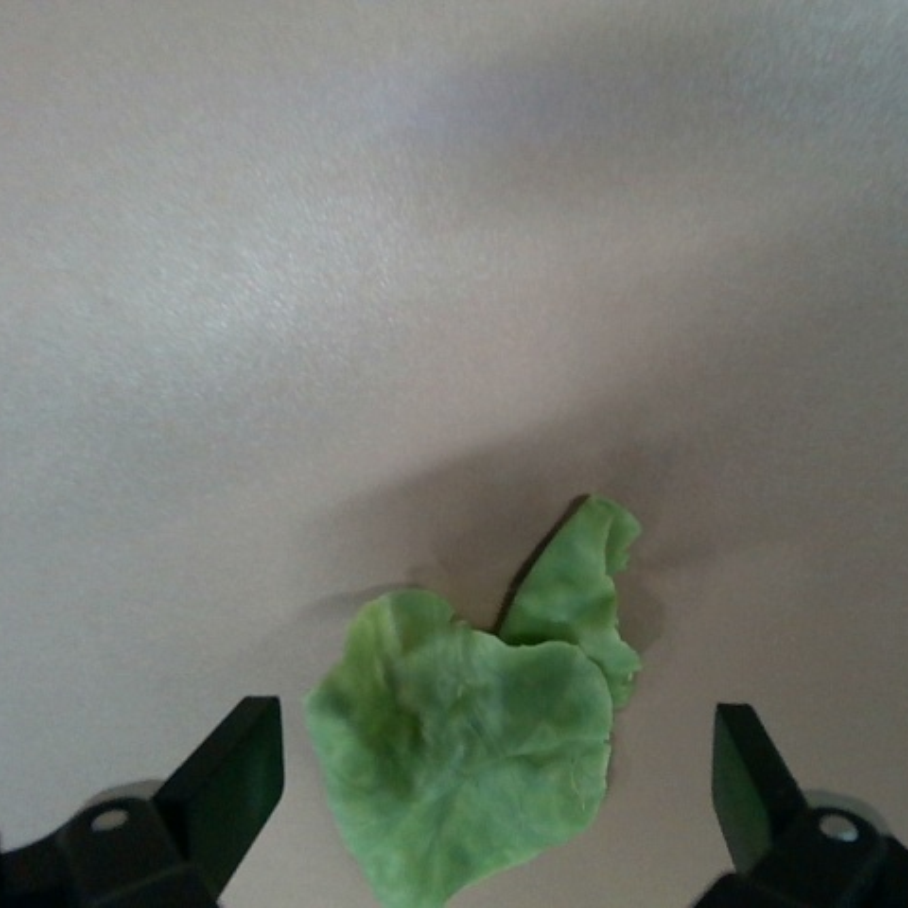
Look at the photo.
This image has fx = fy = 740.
* **lettuce in frame:** Yes.
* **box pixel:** Box not found.
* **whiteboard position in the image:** Can't see any whiteboard.
